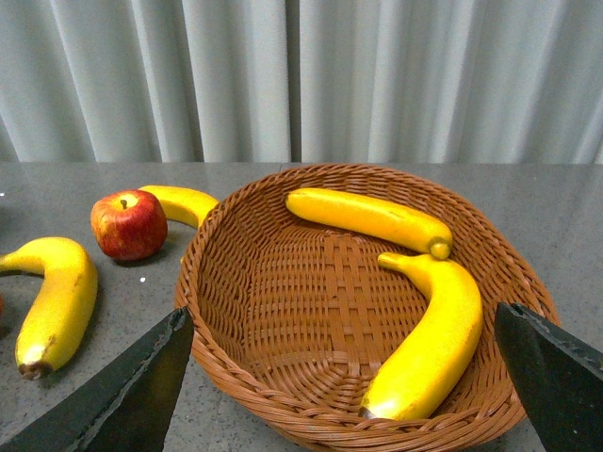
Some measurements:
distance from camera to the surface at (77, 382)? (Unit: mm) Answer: 263 millimetres.
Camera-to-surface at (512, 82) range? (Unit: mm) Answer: 587 millimetres.
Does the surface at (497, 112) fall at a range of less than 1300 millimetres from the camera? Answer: Yes.
